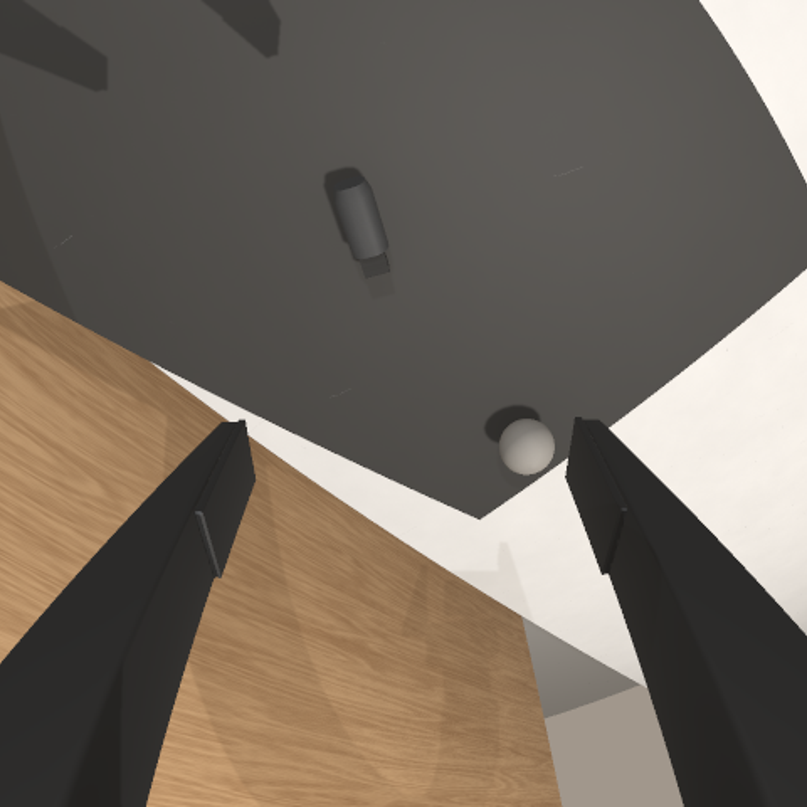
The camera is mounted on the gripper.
Input: remaining TCP advance to pixel (237,21)? No need to be exact.
Output: About 162 millimeters
Input: Up or down from the gripper's aim in the wrist cam: how far to the plug? No need to be exact.
Output: Up: 17 millimeters
Input: Guess how far the plug is from the lens. No need to be exact.
Output: About 270 millimeters
